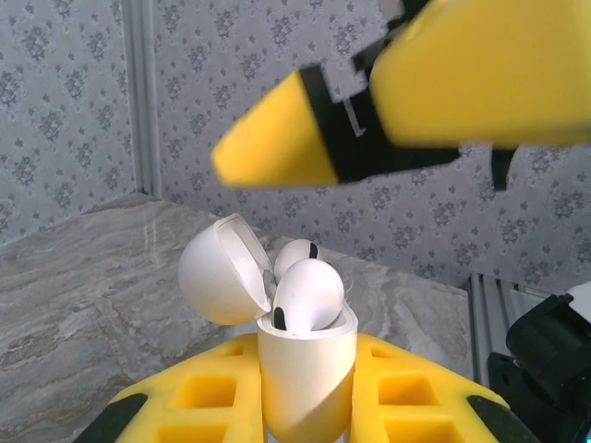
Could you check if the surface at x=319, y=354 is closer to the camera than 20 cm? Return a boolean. True
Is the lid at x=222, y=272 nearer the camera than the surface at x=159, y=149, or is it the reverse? The lid at x=222, y=272.
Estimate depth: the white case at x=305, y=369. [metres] Approximately 0.067 m.
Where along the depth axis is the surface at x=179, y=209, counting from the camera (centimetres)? Approximately 75.8 cm.
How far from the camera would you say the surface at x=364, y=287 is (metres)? Approximately 0.585 m.
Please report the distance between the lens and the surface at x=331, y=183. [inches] Approximately 7.1 in.
